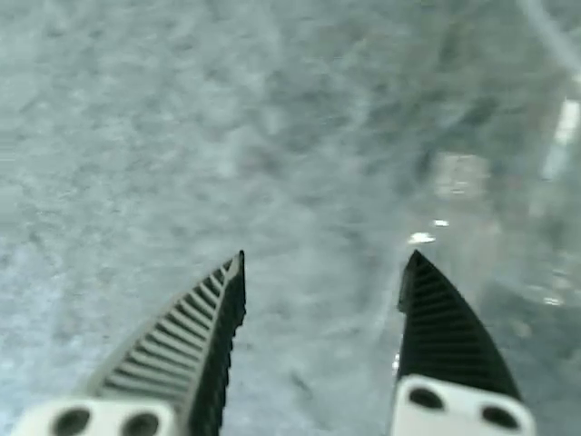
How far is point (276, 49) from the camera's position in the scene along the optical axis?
15.8 centimetres

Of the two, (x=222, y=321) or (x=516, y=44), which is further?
(x=516, y=44)

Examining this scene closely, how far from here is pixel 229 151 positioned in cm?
16.9

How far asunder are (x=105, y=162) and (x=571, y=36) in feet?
0.614

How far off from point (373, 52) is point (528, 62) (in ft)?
0.186

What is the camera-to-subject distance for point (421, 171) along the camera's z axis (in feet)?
0.537

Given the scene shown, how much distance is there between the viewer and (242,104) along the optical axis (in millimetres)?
164

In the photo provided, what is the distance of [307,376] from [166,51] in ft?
0.502

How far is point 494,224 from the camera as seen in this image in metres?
0.166

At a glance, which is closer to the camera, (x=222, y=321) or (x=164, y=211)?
(x=222, y=321)

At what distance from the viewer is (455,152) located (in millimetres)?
161

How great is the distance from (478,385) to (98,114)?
0.165 meters

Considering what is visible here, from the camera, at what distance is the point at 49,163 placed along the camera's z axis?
17.7 centimetres

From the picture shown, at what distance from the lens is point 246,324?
7.40 inches

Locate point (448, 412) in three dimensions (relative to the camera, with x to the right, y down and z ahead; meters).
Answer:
(0.028, 0.033, 0.072)

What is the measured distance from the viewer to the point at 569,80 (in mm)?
151

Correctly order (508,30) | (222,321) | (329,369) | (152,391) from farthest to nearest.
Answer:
1. (329,369)
2. (508,30)
3. (222,321)
4. (152,391)

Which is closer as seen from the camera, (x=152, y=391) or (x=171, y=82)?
(x=152, y=391)

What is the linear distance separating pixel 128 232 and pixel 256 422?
110 millimetres

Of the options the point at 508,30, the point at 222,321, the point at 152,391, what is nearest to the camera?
the point at 152,391

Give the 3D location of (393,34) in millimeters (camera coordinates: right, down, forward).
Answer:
(39, -69, 153)

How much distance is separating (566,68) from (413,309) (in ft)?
0.376

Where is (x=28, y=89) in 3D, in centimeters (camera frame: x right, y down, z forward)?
(-10.8, -5.5, 17.0)
